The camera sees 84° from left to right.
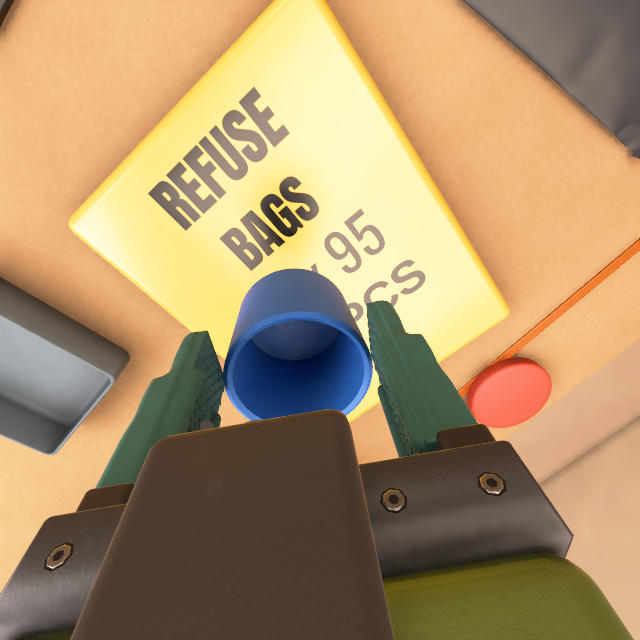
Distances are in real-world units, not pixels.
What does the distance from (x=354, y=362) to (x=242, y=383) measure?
0.187 ft

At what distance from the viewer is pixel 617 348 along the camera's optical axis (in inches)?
17.07

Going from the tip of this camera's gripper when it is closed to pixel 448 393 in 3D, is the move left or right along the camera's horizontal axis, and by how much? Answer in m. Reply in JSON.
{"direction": "right", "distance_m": 0.047}

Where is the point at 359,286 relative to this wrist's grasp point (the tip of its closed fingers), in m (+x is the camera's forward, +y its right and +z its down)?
(0.176, 0.049, -0.042)

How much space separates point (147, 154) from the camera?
0.267 m

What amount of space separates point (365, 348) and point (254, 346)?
80 mm

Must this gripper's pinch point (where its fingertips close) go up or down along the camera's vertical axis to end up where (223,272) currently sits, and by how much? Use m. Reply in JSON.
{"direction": "up", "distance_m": 0.052}

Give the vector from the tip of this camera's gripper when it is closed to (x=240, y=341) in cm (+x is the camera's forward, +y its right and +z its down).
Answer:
(-1.0, -2.1, -0.1)

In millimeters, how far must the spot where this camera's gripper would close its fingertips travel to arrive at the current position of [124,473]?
83

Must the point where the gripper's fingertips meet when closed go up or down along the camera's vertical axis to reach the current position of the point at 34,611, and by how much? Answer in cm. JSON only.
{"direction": "down", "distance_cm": 3.6}

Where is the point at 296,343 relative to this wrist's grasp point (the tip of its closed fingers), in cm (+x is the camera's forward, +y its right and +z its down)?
(5.9, -0.2, 0.4)

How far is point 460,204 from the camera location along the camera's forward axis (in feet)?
1.095

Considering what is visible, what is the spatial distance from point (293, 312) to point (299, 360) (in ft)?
0.268

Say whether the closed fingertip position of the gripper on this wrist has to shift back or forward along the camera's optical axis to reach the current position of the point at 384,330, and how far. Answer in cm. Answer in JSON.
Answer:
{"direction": "back", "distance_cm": 2.8}

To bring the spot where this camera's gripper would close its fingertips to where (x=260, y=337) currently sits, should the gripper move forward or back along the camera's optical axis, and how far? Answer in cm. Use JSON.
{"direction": "forward", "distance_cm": 5.4}

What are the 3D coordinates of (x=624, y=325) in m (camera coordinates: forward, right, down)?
(0.418, 0.360, 0.007)

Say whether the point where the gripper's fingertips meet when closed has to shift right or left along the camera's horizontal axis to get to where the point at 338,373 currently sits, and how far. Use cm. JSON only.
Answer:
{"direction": "right", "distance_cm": 2.2}

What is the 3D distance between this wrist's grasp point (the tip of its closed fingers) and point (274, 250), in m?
0.170

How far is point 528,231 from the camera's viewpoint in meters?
0.353

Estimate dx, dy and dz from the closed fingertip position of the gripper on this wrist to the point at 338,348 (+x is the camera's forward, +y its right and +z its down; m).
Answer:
(0.050, 0.023, 0.007)
